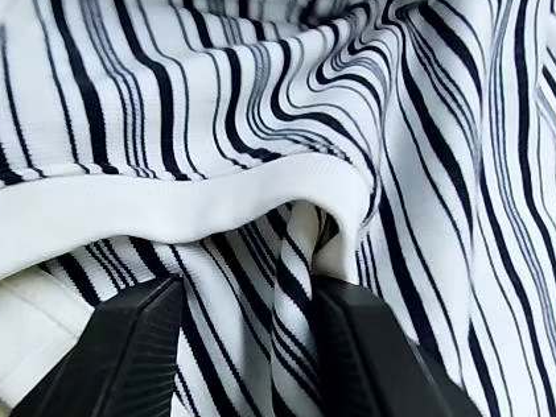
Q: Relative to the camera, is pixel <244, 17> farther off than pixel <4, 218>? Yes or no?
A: yes
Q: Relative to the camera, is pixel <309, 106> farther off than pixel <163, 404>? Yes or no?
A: yes
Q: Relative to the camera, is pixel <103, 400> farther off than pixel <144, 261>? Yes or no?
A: no
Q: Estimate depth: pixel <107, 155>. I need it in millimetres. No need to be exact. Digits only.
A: 106
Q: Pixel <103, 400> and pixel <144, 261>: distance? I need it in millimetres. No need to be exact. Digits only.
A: 48
